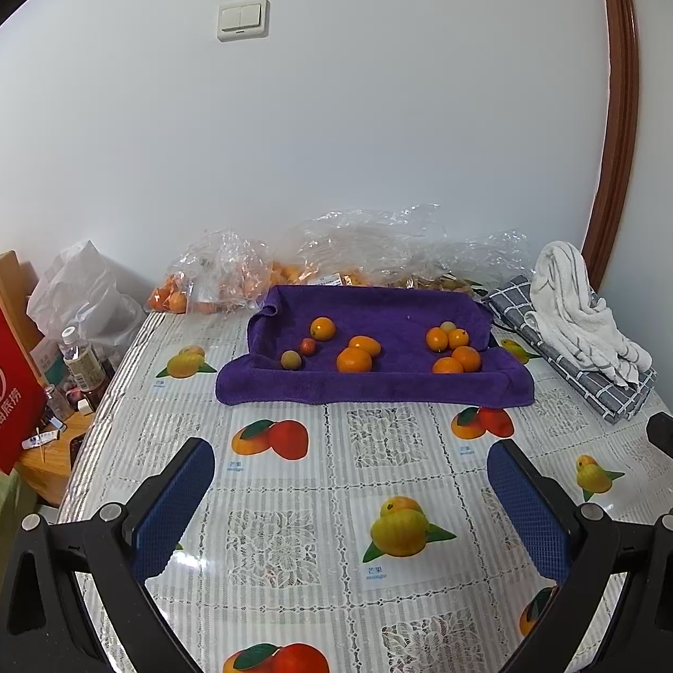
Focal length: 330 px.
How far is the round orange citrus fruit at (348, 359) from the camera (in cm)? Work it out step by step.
Physical size ≈ 4.2 cm
Opposite edges: (336, 359), (371, 359)
Size in the image = 371 - 336 = 35 px
Depth = focal length × physical size / size in the image = 330 × 4.2 / 35 = 39.6 cm
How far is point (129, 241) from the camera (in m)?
0.558
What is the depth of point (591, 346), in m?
0.409
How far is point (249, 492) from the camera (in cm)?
28.6
